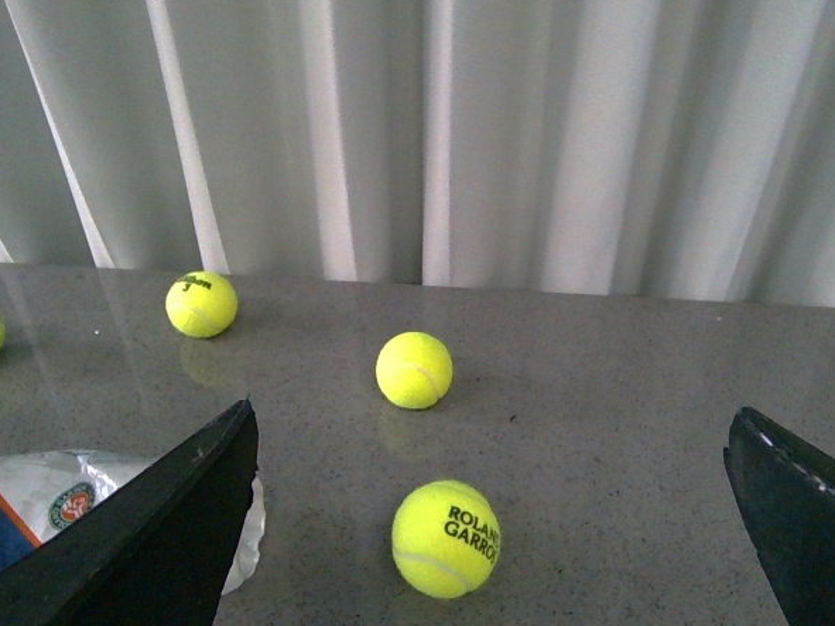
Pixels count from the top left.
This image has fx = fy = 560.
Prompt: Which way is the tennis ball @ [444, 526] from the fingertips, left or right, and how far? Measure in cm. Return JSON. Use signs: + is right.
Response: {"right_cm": -0.4}

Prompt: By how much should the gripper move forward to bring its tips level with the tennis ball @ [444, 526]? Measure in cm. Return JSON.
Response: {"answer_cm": 13.9}

